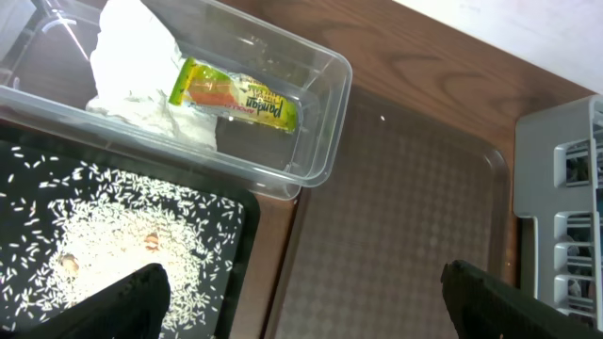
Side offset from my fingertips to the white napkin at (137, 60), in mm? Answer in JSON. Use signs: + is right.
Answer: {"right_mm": -164}
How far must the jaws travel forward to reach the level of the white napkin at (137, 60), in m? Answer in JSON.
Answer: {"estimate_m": 0.245}
